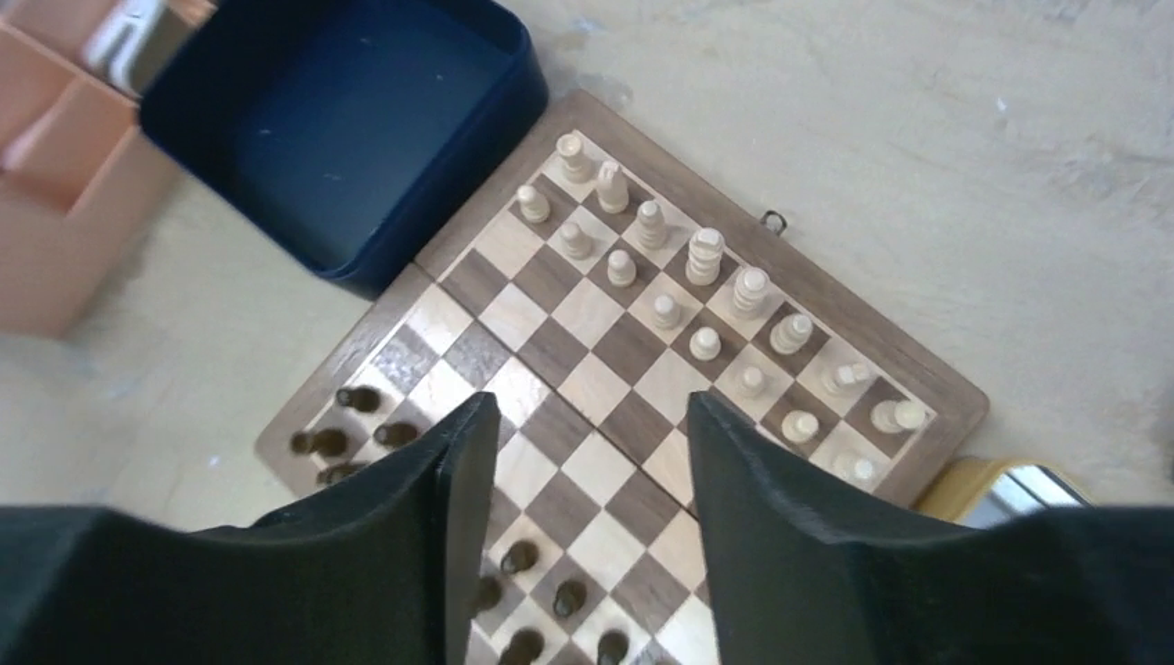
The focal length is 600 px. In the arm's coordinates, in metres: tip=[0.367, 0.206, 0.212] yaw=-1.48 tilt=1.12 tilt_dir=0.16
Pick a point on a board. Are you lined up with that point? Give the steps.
Board: pixel (503, 317)
Spot straight below the gripper: (644, 441)
Gap right in the picture ~ -0.077 m
Gap up in the picture ~ 0.068 m
Picture right, in the arm's axes = (cos(yaw), sin(yaw)) = (cos(-1.48), sin(-1.48)) = (0.091, -0.996)
Picture up, in the arm's axes = (-sin(yaw), cos(yaw)) = (0.996, 0.091)
Move = gap right * picture right + gap up * picture up = -0.077 * (0.091, -0.996) + 0.068 * (0.996, 0.091) = (0.061, 0.083) m
Target = tip + move = (0.367, 0.206) + (0.061, 0.083) = (0.428, 0.289) m
Length of the move = sqrt(0.061**2 + 0.083**2) = 0.103 m
Lined up (within 0.02 m)? 0.103 >= 0.02, so no
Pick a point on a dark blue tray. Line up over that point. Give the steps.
Dark blue tray: pixel (339, 110)
Spot straight below the gripper: (644, 441)
Gap right in the picture ~ -0.202 m
Gap up in the picture ~ 0.222 m
Picture right, in the arm's axes = (cos(yaw), sin(yaw)) = (cos(-1.48), sin(-1.48)) = (0.091, -0.996)
Picture up, in the arm's axes = (-sin(yaw), cos(yaw)) = (0.996, 0.091)
Move = gap right * picture right + gap up * picture up = -0.202 * (0.091, -0.996) + 0.222 * (0.996, 0.091) = (0.203, 0.221) m
Target = tip + move = (0.367, 0.206) + (0.203, 0.221) = (0.570, 0.427) m
Length of the move = sqrt(0.203**2 + 0.221**2) = 0.300 m
Lined up already (within 0.02 m)? 0.300 >= 0.02, so no
